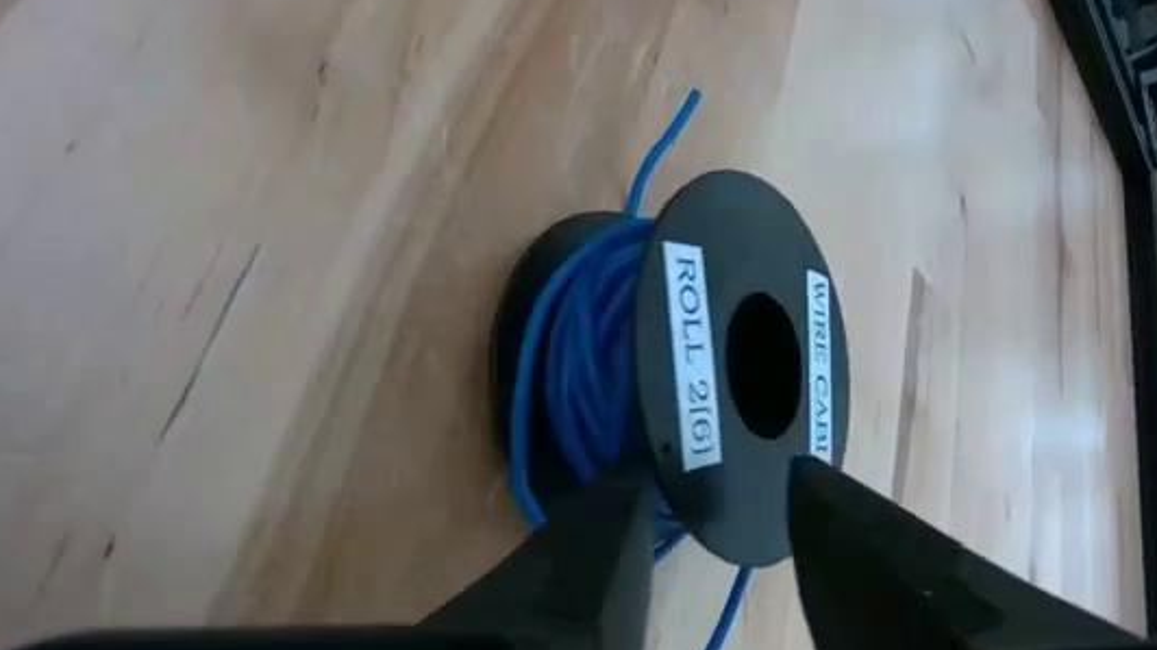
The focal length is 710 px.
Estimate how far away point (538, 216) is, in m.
0.136
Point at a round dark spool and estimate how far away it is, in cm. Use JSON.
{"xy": [729, 216], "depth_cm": 11.5}
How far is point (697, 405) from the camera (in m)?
0.104
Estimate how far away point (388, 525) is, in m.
0.107
